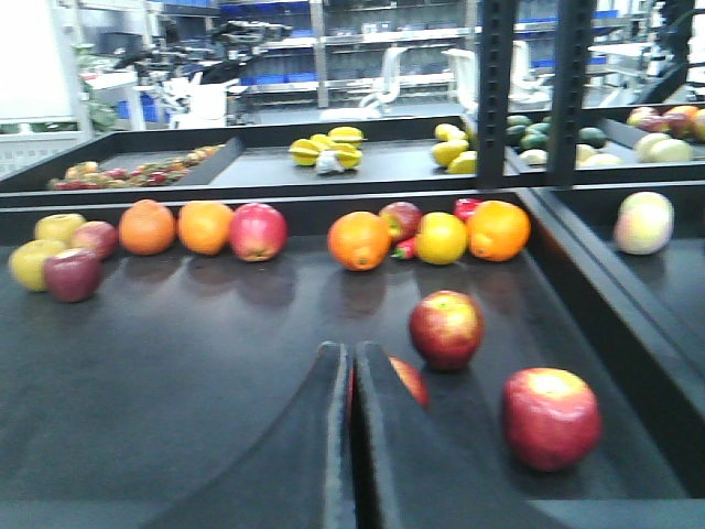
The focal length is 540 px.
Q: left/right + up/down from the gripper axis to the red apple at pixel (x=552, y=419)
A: right 16 cm, down 20 cm
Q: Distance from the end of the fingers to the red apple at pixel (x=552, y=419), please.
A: 35 cm
